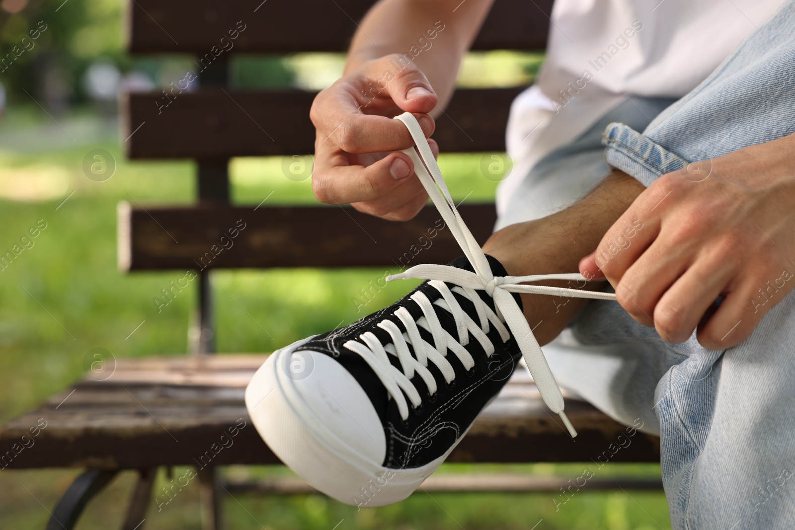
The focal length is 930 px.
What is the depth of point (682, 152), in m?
0.55
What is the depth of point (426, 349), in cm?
55.2
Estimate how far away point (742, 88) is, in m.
0.53
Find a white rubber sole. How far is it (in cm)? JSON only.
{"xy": [322, 440], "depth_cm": 50.1}
